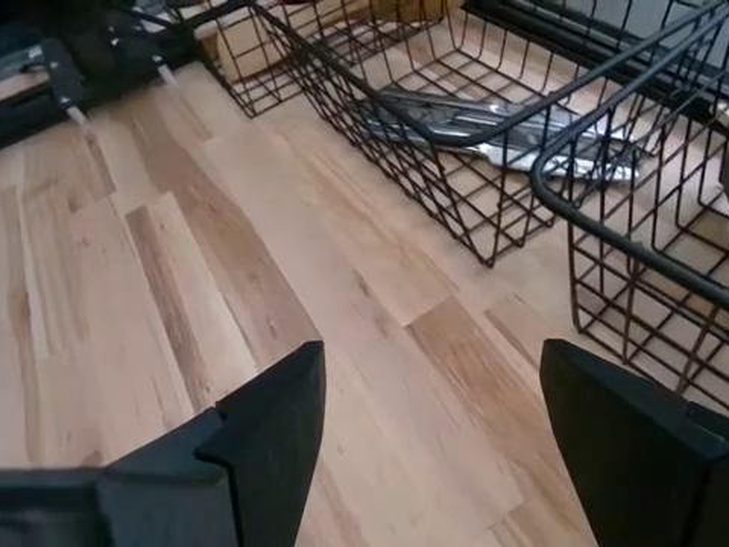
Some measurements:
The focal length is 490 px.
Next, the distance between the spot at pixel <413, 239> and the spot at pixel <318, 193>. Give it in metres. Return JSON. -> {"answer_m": 0.098}
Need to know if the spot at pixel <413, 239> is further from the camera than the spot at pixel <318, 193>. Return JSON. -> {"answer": false}
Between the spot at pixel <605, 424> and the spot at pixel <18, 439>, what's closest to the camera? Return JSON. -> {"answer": "spot at pixel <605, 424>"}
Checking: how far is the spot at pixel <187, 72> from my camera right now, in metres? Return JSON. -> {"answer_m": 0.582}
